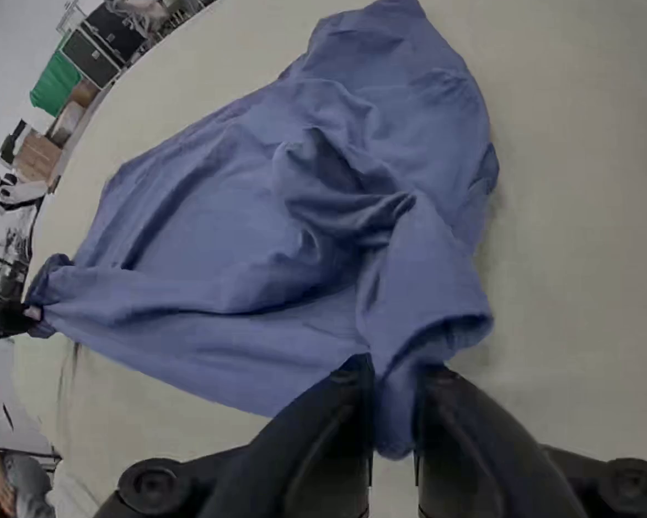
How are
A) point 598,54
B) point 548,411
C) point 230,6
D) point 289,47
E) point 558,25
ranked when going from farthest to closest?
1. point 230,6
2. point 289,47
3. point 558,25
4. point 598,54
5. point 548,411

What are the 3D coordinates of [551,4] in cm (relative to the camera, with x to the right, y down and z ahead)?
(25.8, -30.8, 21.9)

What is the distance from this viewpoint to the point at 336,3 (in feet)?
1.39

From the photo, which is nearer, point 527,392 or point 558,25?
point 527,392

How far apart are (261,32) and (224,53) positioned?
94mm

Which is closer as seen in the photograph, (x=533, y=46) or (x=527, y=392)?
(x=527, y=392)

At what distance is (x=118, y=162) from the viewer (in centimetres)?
60.9

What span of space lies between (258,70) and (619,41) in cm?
49.0

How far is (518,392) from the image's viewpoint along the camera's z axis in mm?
160

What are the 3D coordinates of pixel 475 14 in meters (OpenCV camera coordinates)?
(0.168, -0.294, 0.266)

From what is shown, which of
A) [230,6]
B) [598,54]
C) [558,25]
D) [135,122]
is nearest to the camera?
[598,54]

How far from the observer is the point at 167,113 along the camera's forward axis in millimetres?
553

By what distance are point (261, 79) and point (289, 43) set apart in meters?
0.09

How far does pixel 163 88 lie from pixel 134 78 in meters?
0.60

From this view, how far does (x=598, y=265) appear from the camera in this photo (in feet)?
0.50

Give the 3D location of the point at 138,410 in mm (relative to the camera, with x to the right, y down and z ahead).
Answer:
(-240, 189, 331)

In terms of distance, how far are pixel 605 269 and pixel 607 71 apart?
0.20m

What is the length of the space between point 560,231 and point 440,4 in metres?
0.34

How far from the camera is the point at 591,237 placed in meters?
0.16

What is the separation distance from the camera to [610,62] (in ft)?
0.56

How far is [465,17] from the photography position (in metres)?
0.27

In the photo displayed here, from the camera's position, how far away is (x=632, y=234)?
0.465ft

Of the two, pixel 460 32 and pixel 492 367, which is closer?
pixel 492 367
